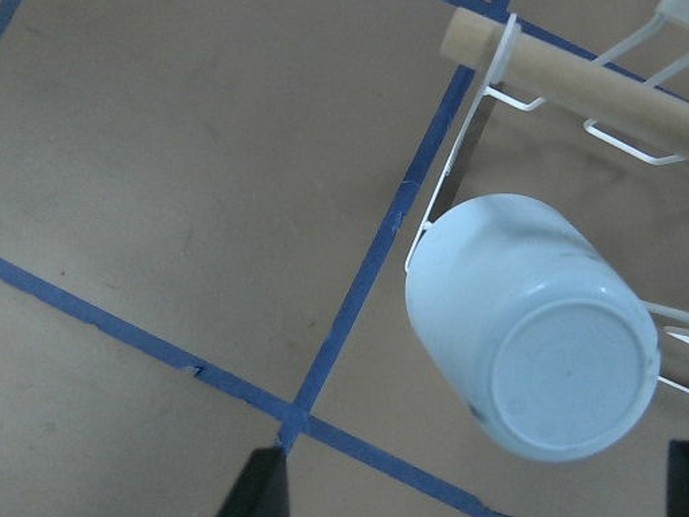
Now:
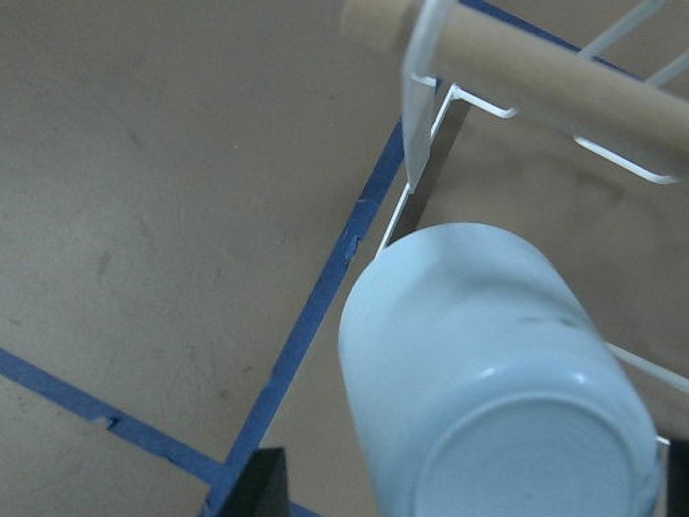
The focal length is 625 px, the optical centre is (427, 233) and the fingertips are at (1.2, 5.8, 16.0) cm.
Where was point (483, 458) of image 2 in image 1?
[538, 346]
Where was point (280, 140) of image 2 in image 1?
[335, 131]
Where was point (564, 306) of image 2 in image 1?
[588, 249]
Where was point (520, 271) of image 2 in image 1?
[554, 225]
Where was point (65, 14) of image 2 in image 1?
[149, 24]
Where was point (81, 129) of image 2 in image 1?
[165, 123]
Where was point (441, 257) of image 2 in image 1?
[493, 216]
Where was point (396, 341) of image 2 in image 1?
[467, 275]
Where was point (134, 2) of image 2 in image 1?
[209, 13]
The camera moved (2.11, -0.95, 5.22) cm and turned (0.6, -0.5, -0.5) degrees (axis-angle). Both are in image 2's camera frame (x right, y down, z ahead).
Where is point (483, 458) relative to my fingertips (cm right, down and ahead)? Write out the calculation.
Match in image 1: (538, 346)
Lens distortion: small
With the camera's turn undone = (538, 346) rotated by (-0.6, 0.5, 0.5) degrees = (543, 354)
Shift in y = 354 − 458 = -104 px
Pixels from centre = 354 − 233 = 121 px
Depth = (focal length × move down − pixels from centre × move ahead) / shift = (625 × (-0.95) − 121 × 5.22) / (-104) = (-593.75 − 631.62) / (-104) = -1225.37 / (-104) = 11.8 cm
Right of the camera = (x − centre x) × depth / focal length = (483 − 427) × 11.8 / 625 = 1.1 cm
Down from the camera = (y − centre y) × depth / focal length = (458 − 233) × 11.8 / 625 = 4.2 cm
From the fingertips = (right, down, depth) − fingertips = (1.1, 4.2, 11.8) − (1.2, 5.8, 16.0) = (-0.1, -1.6, -4.2) cm
If I closed now, would that point be between the fingertips? no
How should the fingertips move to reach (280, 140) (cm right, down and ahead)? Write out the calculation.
Match in image 1: (335, 131)
Lens distortion: small
With the camera's turn undone = (335, 131) rotated by (-0.6, 0.5, 0.5) degrees = (342, 137)
Shift in x = 342 − 280 = 62 px
Pixels from centre = 342 − 427 = -85 px
Depth = (focal length × move right − pixels from centre × move ahead) / shift = (625 × 2.11 − (-85) × 5.22) / 62 = (1318.75 − (-443.7)) / 62 = 1762.45 / 62 = 28.4 cm
Right of the camera = (x − centre x) × depth / focal length = (280 − 427) × 28.4 / 625 = -6.7 cm
Down from the camera = (y − centre y) × depth / focal length = (140 − 233) × 28.4 / 625 = -4.2 cm
From the fingertips = (right, down, depth) − fingertips = (-6.7, -4.2, 28.4) − (1.2, 5.8, 16.0) = (-7.9, -10.0, 12.4) cm
If I closed now, would that point be between the fingertips? no
